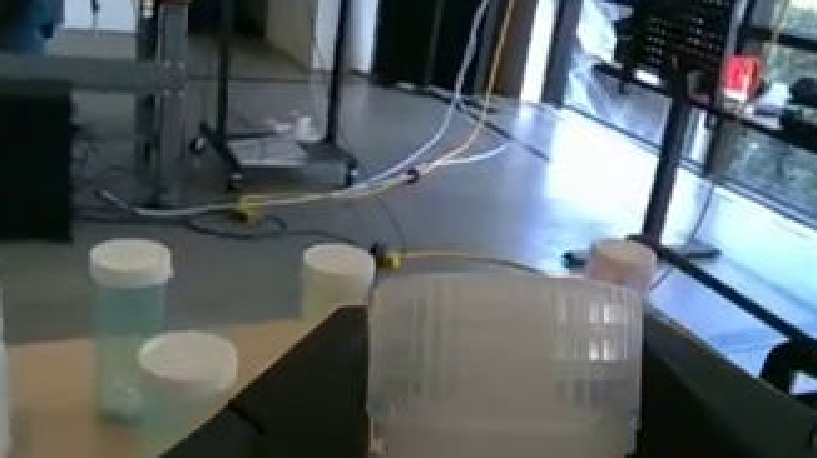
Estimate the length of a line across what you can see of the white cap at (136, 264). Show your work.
Physical span ≈ 2.6 cm
Edges: (91, 264), (171, 264)
Span in the image = 171 - 91 = 80 px
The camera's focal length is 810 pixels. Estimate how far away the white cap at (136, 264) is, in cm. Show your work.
Depth = focal length × physical span / span in the image = 810 × 2.6 / 80 = 26.3 cm
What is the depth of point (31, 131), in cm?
272.9
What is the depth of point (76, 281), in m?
2.57
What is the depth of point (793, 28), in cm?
380.8
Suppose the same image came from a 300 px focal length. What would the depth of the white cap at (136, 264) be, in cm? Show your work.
Depth = focal length × physical span / span in the image = 300 × 2.6 / 80 = 9.8 cm
